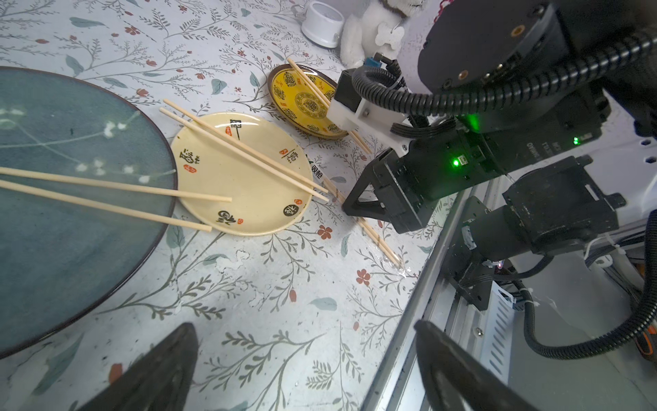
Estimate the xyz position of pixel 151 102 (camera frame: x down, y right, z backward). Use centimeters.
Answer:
(-10.5, -17.9, -25.6)

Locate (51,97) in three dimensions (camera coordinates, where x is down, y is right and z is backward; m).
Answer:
(-0.083, -0.218, -0.192)

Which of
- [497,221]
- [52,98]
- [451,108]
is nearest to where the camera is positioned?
[451,108]

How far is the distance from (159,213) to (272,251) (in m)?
0.100

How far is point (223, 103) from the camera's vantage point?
0.974 ft

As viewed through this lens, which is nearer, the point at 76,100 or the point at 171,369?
the point at 171,369

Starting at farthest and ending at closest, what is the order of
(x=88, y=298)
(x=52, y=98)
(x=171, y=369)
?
(x=52, y=98), (x=88, y=298), (x=171, y=369)

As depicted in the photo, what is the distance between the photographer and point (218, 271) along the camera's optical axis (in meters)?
0.199

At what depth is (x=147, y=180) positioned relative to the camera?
0.652ft

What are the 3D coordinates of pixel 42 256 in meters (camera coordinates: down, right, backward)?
(0.033, -0.180, -0.153)

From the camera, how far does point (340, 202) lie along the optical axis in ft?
0.956

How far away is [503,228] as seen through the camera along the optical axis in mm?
297

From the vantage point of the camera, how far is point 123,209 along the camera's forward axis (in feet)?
0.597

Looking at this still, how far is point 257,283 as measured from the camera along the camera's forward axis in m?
0.206

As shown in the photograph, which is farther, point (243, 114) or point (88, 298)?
point (243, 114)

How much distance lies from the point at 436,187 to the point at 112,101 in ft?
0.987

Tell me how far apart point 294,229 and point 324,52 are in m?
0.399

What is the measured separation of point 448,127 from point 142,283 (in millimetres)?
264

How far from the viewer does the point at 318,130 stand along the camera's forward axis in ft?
1.103

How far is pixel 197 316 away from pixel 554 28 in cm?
26.5

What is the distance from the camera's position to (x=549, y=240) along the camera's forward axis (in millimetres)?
258

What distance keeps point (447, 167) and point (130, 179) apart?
0.268 metres
